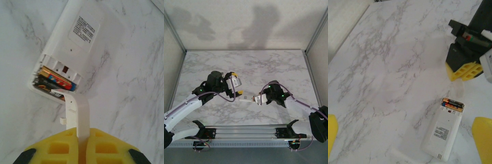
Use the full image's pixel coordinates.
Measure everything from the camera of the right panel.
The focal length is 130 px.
Question: Along the approach direction, how far must the gripper still advance to reach the white remote control at [443, 133]?
[A] 11.6 cm
[B] 16.6 cm
Answer: A

Question: how much do i slide the jaws over and up or down so they're lined up on the white remote control at [443, 133]
[A] 7.8 cm to the left, then 15.2 cm up
[B] 7.8 cm to the left, then 15.2 cm down
[C] 7.8 cm to the right, then 15.2 cm down
[D] 7.8 cm to the right, then 15.2 cm up
Answer: C

